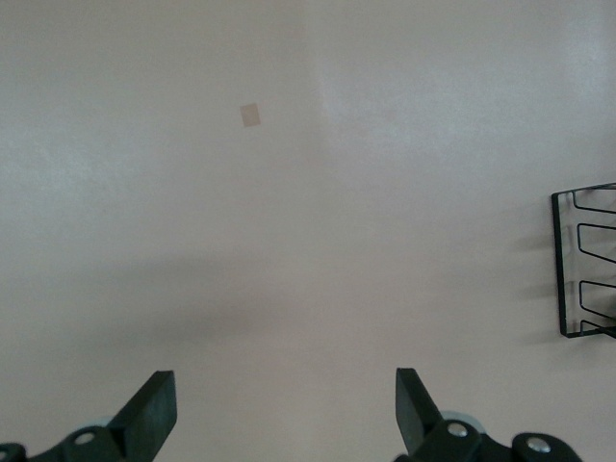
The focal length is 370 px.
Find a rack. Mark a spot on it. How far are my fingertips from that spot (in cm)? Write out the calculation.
Where the fingertips would meet: at (287, 376), depth ≈ 16.4 cm
Rack: at (582, 211), depth ≈ 55.2 cm
Forward = object depth − fingertip depth = 55.2 − 16.4 = 38.8 cm
Right of the fingertips ≈ 41.6 cm
Down from the fingertips ≈ -9.8 cm
Distance = √(forward² + right² + down²) = √(38.8² + 41.6² + (-9.8)²) = 57.7 cm
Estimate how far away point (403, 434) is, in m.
0.137
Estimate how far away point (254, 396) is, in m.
0.580
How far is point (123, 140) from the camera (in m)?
0.524
